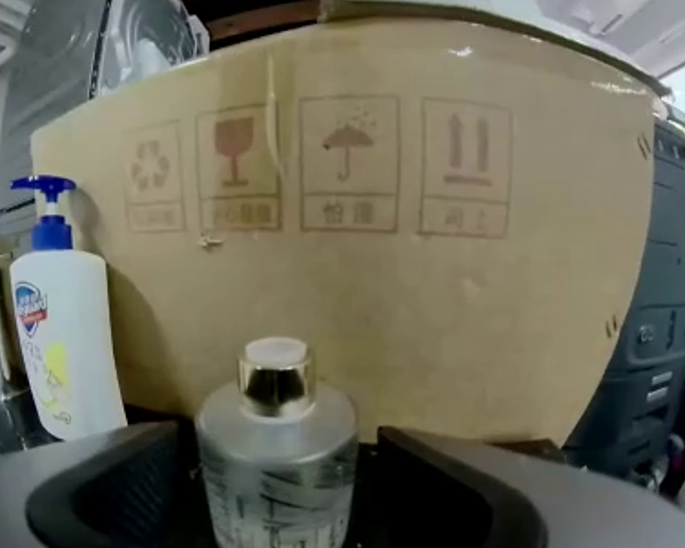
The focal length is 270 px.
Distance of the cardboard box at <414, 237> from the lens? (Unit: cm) Approx. 14.5cm.
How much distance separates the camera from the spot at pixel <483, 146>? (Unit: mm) Approx. 134mm.
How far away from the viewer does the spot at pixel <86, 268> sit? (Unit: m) Approx. 0.126m.
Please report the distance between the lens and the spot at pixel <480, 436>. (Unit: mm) Approx. 178mm.
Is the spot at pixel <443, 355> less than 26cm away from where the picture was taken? Yes.
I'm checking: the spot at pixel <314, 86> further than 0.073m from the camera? Yes.
